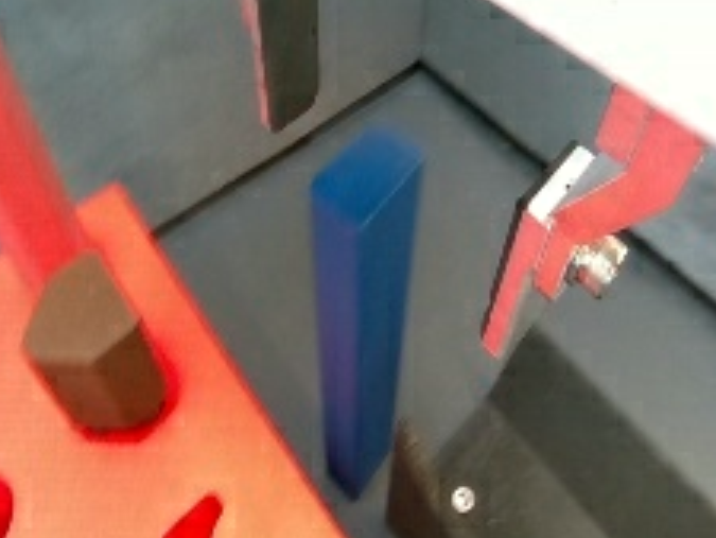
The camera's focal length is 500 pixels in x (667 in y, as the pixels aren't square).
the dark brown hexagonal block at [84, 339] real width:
3.9 centimeters
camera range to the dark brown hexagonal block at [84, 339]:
18.2 centimeters
